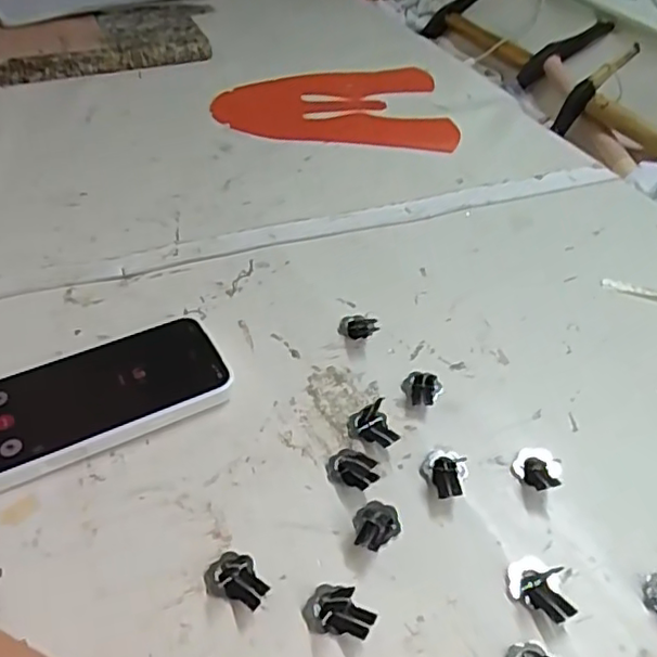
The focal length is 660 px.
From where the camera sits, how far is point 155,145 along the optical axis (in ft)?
2.29

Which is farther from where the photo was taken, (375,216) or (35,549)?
(375,216)

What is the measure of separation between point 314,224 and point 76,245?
0.20 m

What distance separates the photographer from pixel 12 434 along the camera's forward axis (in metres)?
0.39

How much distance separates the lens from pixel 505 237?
573 millimetres

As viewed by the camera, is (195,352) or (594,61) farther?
(594,61)

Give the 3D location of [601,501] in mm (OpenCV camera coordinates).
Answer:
(160, 101, 386)

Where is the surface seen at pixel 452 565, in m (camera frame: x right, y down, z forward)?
(0.066, 0.127, 0.352)

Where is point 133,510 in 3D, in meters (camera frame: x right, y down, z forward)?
(-0.110, 0.102, 0.371)

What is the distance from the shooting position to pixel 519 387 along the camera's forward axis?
45.0 centimetres

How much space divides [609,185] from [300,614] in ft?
1.69

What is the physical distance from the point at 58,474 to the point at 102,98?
23.03 inches

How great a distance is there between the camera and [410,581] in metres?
0.34

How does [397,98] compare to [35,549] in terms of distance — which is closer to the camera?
[35,549]

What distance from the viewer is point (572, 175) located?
25.85 inches

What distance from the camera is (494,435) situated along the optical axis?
0.42 m

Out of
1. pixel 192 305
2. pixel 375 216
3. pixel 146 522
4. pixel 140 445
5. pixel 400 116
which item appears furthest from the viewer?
pixel 400 116

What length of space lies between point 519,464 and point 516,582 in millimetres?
78

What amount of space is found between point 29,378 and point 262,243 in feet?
0.72

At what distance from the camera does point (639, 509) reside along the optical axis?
0.38m

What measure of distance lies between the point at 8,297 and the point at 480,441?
0.36 metres

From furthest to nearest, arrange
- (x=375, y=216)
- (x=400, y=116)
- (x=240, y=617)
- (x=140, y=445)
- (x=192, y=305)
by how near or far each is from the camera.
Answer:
(x=400, y=116) → (x=375, y=216) → (x=192, y=305) → (x=140, y=445) → (x=240, y=617)

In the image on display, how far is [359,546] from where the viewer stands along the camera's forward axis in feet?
1.16
